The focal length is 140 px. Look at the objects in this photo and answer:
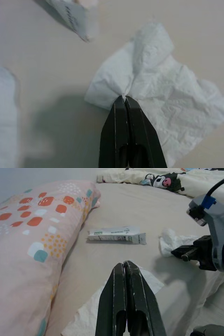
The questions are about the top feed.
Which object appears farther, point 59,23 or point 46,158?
point 59,23

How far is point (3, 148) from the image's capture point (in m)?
0.104

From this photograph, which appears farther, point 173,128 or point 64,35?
point 64,35

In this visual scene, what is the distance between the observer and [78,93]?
0.107 meters

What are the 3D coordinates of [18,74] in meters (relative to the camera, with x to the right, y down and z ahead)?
(-0.084, -0.008, 0.125)

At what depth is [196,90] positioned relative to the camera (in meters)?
0.093

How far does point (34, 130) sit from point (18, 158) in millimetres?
22

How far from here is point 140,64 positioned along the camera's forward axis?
103 millimetres

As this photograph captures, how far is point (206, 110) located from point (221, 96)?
1.4 cm

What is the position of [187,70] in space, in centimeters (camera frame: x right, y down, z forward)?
(5.4, -0.9, 10.1)

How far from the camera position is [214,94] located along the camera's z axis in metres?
0.092

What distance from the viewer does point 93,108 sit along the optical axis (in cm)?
10.2

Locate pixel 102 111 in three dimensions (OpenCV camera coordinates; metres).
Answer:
(-0.007, 0.021, 0.100)

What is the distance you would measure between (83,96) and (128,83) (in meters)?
0.035

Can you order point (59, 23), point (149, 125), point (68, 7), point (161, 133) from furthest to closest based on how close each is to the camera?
point (59, 23)
point (68, 7)
point (161, 133)
point (149, 125)

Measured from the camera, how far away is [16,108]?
0.373 ft

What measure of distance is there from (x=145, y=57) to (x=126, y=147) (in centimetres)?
6.4

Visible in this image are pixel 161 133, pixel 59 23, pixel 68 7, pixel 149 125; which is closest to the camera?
pixel 149 125

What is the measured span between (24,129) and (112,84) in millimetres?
77

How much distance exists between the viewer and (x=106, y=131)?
6.9 cm

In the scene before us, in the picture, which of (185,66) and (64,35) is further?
(64,35)

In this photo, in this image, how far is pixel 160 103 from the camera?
3.92 inches
